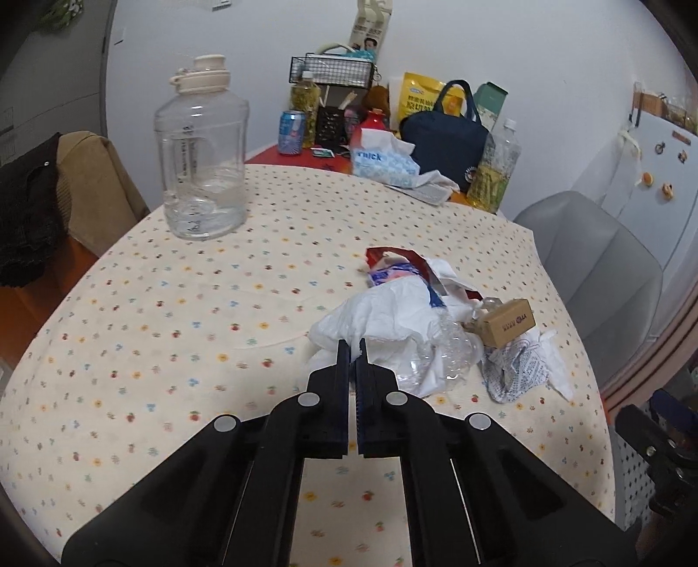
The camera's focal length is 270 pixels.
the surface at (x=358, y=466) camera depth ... 15cm.
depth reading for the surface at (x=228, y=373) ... 18cm.
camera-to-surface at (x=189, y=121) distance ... 21cm.
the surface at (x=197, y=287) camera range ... 24cm.
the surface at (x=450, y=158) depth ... 58cm.
